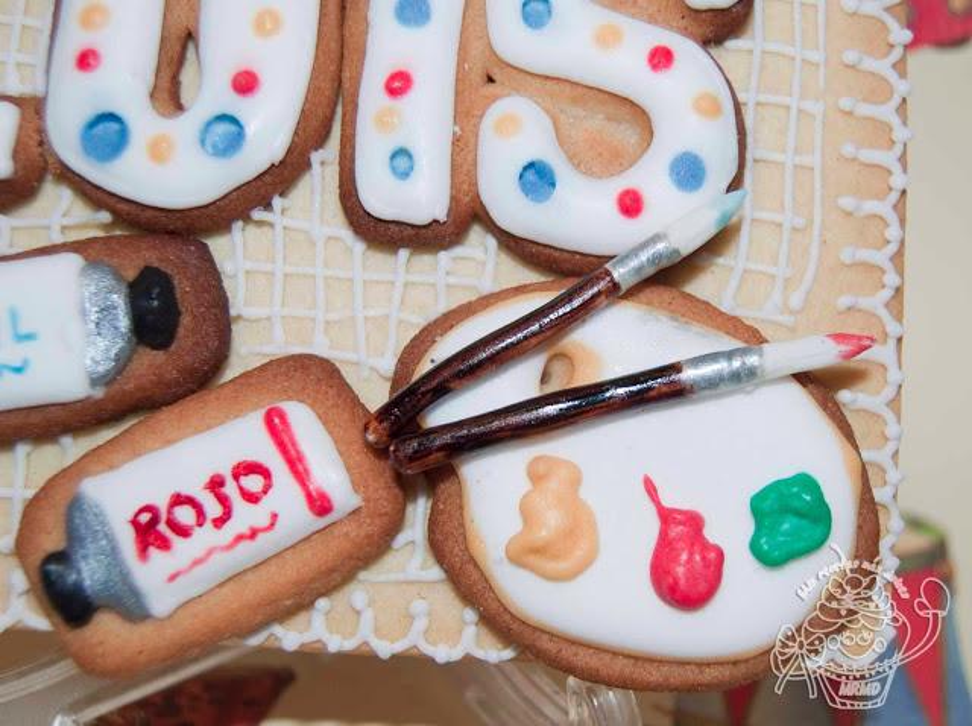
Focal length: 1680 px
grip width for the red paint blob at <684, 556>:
1.2 cm
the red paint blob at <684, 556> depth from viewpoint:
27.8 cm
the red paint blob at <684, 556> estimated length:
2.3 cm
